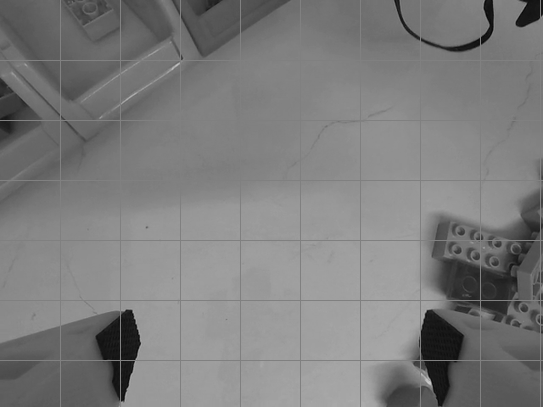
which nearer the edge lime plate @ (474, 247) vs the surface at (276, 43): The edge lime plate @ (474, 247).
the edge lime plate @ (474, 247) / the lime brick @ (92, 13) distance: 38.6 cm.
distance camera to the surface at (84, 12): 29.4 cm.
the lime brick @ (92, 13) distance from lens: 29.3 cm.
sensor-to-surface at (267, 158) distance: 30.1 cm.
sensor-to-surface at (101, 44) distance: 31.1 cm.
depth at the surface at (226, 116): 30.8 cm.
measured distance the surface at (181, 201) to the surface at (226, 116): 8.9 cm.
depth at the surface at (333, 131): 31.1 cm.
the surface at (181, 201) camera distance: 28.7 cm.
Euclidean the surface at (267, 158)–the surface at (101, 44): 19.1 cm.
